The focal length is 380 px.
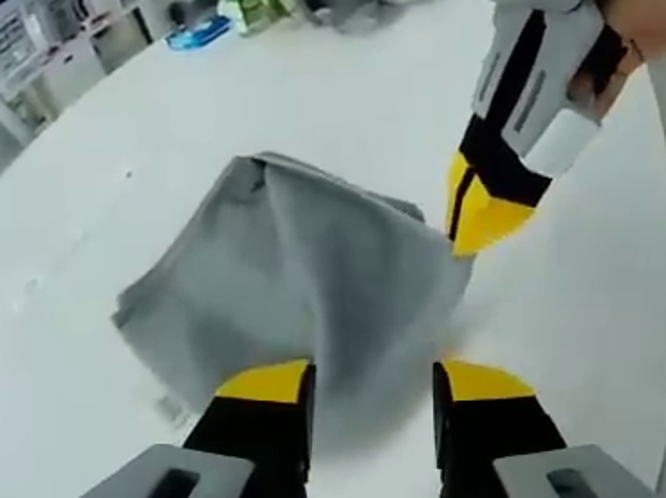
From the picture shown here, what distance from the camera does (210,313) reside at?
24.8cm

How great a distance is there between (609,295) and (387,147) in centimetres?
23.6

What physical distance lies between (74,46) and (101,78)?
33.2cm

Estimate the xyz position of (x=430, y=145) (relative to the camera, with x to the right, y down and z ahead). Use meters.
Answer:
(0.089, -0.095, 0.336)

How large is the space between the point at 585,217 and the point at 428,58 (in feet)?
1.017

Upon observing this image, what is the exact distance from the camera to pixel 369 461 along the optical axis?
0.633 feet

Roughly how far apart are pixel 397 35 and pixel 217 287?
468 millimetres

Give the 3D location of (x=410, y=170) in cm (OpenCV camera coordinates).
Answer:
(6.7, -6.8, 32.2)

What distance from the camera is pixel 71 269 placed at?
1.216 ft

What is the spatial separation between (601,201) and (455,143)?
0.144 m

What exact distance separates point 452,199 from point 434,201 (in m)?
0.102

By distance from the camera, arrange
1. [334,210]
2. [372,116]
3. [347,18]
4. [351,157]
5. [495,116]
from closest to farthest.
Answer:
[495,116] < [334,210] < [351,157] < [372,116] < [347,18]

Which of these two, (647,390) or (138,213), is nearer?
(647,390)

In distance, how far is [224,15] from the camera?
759 mm

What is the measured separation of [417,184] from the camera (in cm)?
30.9

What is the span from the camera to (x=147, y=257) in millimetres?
345

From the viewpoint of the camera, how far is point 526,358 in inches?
7.91

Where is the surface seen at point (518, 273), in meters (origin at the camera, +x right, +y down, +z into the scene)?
(0.123, 0.019, 0.235)

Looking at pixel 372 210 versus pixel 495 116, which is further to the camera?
pixel 372 210

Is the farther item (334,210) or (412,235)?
(334,210)

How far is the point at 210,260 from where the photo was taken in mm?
273

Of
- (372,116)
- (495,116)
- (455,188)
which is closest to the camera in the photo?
(495,116)

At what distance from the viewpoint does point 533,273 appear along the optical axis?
0.232 meters
